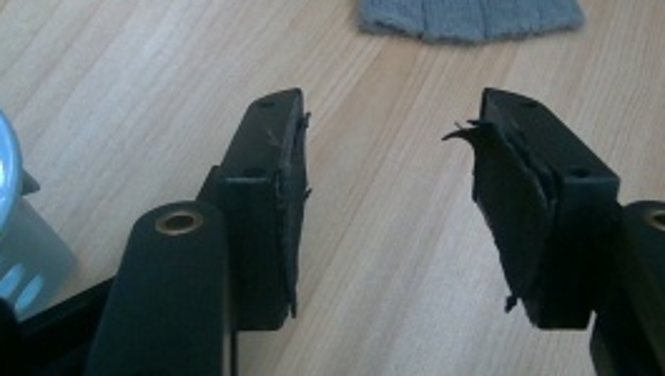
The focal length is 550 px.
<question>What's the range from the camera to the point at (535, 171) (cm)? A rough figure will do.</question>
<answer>8</answer>
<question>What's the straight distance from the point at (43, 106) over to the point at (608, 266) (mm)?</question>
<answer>164</answer>
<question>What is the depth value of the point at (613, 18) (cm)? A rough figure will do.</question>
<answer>22</answer>
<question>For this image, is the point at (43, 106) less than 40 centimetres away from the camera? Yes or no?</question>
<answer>yes</answer>
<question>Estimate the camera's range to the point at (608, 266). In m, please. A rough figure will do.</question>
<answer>0.08</answer>
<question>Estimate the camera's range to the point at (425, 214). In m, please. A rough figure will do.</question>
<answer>0.18</answer>
